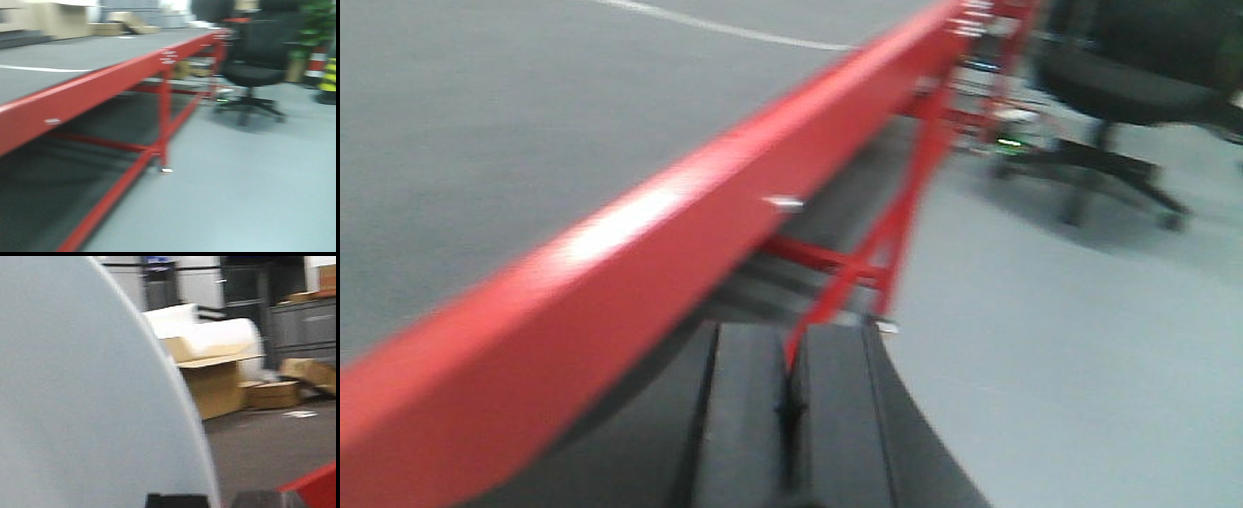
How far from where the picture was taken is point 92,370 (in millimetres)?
143

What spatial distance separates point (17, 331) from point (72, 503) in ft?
0.16

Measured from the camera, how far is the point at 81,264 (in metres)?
0.13

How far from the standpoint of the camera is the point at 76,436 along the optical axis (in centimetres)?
15.4

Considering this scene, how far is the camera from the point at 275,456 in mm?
1060

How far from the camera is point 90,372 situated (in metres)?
0.14

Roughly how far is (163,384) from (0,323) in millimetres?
53

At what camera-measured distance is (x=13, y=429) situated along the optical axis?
164 millimetres

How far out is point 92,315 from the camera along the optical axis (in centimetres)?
13.5

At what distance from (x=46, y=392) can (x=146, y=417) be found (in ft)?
0.11

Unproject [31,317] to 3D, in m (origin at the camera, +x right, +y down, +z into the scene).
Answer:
(-0.034, -0.016, 0.148)

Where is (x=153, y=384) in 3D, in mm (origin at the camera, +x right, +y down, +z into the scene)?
(-3, 1, 130)

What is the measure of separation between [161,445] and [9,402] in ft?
0.17

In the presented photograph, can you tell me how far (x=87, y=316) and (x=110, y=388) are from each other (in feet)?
0.06

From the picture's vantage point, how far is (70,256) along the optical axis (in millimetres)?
130

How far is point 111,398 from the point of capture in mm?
142

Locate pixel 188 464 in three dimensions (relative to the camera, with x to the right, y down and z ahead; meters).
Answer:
(0.005, 0.018, 0.127)
